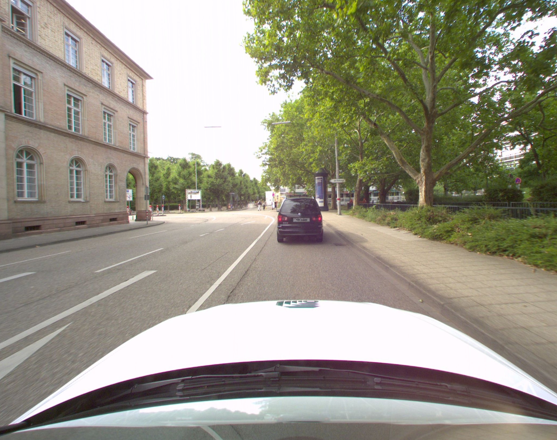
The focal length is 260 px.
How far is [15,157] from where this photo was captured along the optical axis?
13463mm

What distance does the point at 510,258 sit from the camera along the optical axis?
17.8ft

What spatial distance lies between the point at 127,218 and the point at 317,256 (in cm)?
2002

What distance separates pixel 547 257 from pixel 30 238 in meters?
19.2

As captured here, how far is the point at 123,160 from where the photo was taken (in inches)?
847

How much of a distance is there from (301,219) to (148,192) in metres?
15.8

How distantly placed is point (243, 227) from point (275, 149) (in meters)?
14.2

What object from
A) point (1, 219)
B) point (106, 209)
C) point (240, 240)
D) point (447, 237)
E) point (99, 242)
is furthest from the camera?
point (106, 209)

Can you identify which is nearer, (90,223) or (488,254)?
(488,254)

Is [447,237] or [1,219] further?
[1,219]

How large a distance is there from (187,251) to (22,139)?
12466mm

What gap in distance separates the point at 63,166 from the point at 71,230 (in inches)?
151

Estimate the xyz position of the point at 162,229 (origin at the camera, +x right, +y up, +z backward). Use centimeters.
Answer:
(-720, -53, -1697)

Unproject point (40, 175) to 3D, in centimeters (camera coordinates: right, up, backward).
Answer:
(-1285, 246, -1485)

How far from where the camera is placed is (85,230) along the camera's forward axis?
1677cm

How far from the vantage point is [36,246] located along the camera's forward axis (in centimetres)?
1142

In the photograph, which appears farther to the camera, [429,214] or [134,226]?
[134,226]

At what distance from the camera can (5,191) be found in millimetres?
12709

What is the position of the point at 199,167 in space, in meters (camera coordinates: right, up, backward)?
(-16.81, 11.21, -56.43)

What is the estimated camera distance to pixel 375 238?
29.9 feet

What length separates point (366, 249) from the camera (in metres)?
7.52

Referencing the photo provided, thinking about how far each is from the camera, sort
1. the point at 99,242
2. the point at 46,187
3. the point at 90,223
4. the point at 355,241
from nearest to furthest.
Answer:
1. the point at 355,241
2. the point at 99,242
3. the point at 46,187
4. the point at 90,223

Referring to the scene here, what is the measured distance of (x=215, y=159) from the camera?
162 ft
